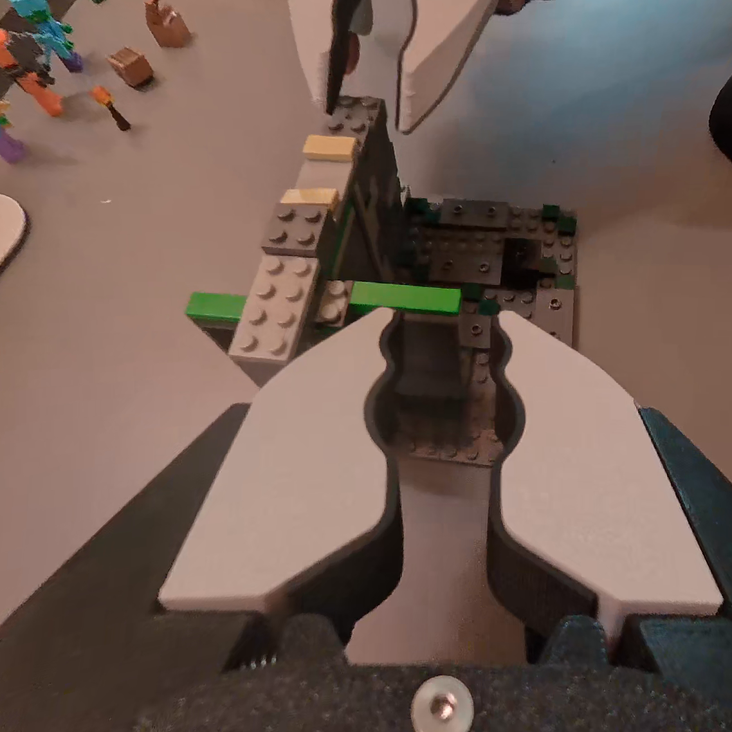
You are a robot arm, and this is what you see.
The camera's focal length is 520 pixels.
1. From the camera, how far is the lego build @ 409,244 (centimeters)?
23 cm
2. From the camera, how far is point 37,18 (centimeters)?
34 cm
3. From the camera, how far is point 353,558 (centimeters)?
7 cm
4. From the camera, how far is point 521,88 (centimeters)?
28 cm
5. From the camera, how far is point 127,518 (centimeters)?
8 cm
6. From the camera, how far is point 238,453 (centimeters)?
9 cm
